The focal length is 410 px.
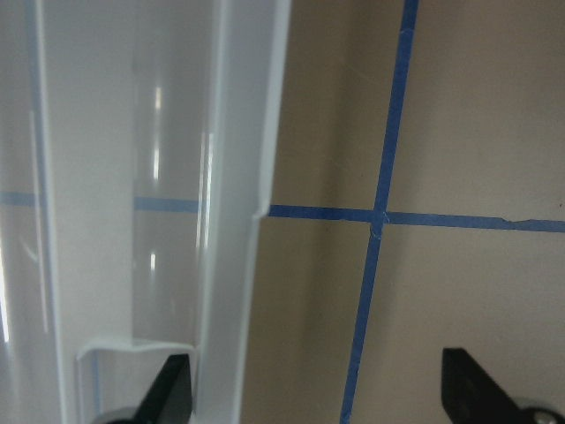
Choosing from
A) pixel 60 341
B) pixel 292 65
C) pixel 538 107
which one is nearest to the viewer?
pixel 292 65

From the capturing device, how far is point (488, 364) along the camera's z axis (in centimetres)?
38.1

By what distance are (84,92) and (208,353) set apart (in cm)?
23.0

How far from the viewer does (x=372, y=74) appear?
0.293 m

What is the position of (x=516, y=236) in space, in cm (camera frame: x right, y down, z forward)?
(19.3, 2.0, 34.1)

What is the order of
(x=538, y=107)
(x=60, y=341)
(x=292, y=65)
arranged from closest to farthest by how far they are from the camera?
(x=292, y=65)
(x=538, y=107)
(x=60, y=341)

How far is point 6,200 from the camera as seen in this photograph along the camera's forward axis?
0.989 ft

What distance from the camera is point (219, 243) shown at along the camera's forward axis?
1.066ft

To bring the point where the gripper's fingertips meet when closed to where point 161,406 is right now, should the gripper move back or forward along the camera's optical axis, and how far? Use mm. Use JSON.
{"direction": "back", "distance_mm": 49}

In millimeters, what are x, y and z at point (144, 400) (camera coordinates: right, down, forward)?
(-39, 53, 115)

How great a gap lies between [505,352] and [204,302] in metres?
0.279

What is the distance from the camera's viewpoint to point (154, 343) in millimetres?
349

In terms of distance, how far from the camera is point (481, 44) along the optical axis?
29.2 cm

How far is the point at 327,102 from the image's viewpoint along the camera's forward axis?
0.297 m

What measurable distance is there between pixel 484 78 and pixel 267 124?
6.37 inches

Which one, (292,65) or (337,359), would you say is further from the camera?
(337,359)

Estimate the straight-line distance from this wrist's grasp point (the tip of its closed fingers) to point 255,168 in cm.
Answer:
17.7

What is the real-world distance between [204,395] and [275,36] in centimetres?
30.5

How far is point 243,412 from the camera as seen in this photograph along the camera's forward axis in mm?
379

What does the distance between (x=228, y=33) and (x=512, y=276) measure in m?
0.303

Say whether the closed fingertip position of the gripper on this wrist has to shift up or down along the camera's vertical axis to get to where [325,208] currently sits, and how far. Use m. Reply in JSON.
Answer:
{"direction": "up", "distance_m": 0.061}

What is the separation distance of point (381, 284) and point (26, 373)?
1.023ft

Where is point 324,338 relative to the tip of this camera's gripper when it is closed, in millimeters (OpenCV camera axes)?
(23, 53, 200)

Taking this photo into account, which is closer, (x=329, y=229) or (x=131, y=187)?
(x=131, y=187)

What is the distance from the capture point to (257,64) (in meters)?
0.285

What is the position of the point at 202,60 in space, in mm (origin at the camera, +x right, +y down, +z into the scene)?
(-56, -104, 282)

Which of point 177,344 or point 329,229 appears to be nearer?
point 329,229
